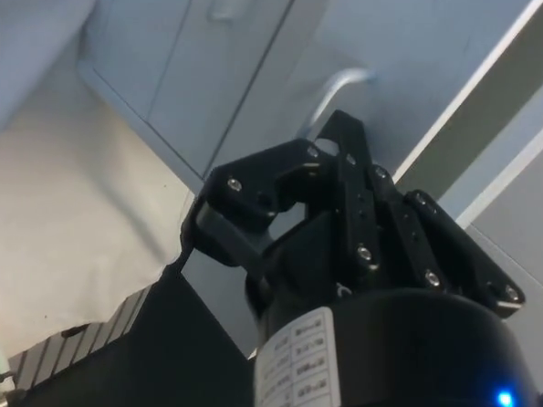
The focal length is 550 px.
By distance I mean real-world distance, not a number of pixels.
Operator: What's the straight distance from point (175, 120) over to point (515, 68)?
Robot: approx. 26 cm
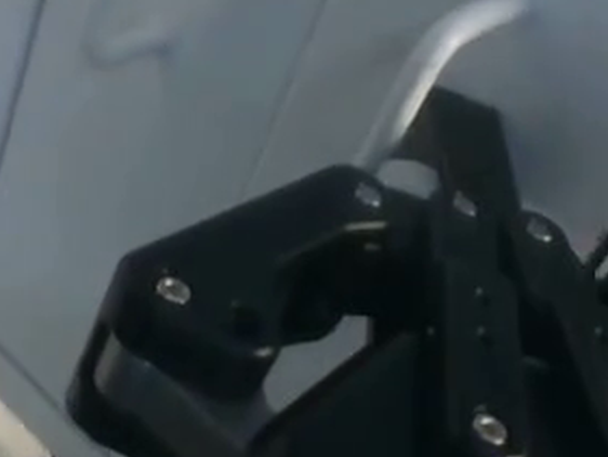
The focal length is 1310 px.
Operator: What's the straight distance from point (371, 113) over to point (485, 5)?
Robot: approx. 4 cm
